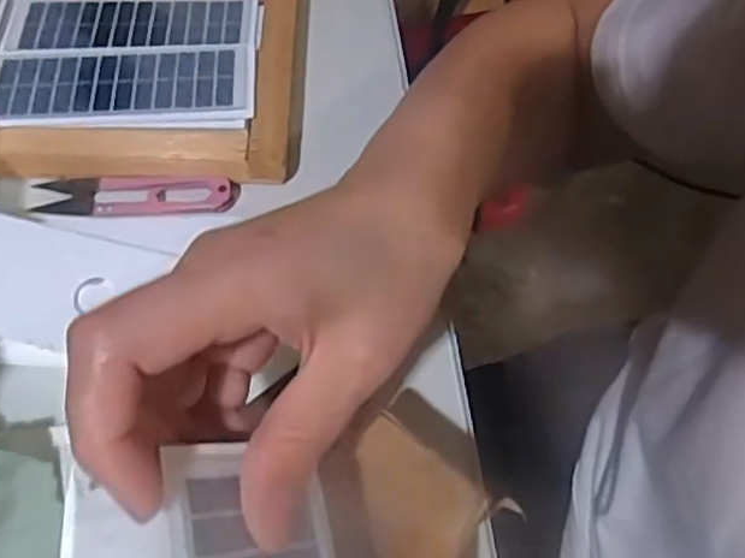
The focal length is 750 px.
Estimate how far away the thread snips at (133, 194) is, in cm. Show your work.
Edge pixels: (27, 197), (238, 196)
Physical size ≈ 10.8 cm
Size in the image = sqrt((238 - 27)^2 + (197 - 196)^2) = 211 px
Distance = focal length * physical size / size in the image = 750 * 10.8 / 211 = 38.4 cm
